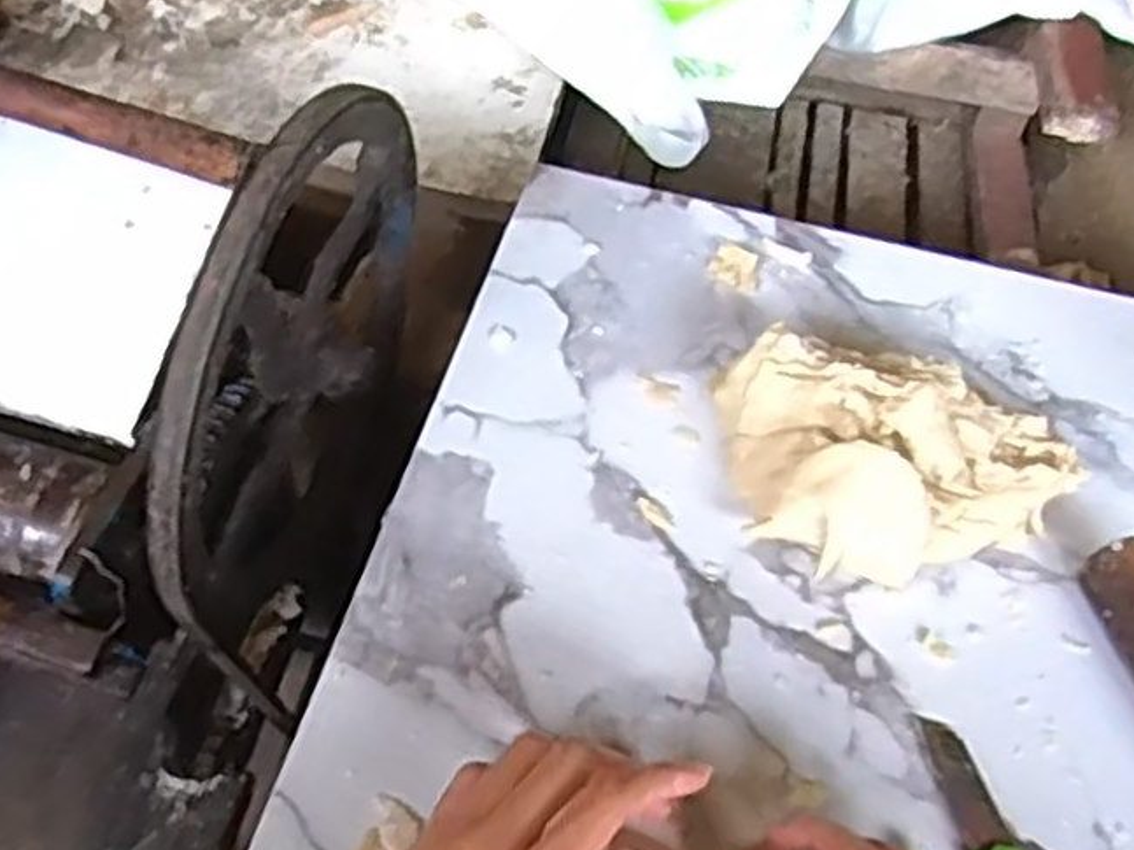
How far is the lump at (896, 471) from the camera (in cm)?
50.8
